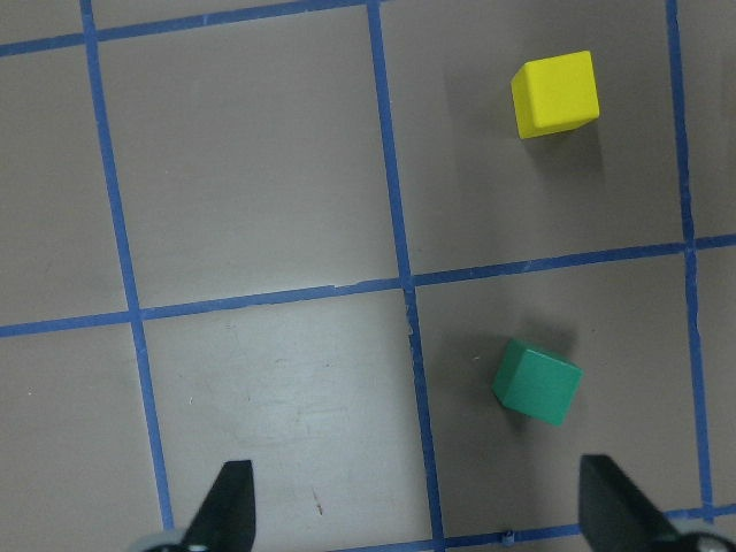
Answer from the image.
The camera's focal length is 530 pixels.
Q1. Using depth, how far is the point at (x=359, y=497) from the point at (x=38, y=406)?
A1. about 29.8 centimeters

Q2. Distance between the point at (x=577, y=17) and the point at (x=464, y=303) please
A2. about 25.4 centimeters

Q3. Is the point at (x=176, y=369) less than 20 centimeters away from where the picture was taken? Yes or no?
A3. no

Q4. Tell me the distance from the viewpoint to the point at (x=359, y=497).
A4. about 47.7 centimeters

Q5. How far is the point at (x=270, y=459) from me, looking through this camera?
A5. about 47.5 centimeters

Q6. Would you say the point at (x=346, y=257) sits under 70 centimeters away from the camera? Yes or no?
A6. yes

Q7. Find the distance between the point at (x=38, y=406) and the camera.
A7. about 47.4 centimeters

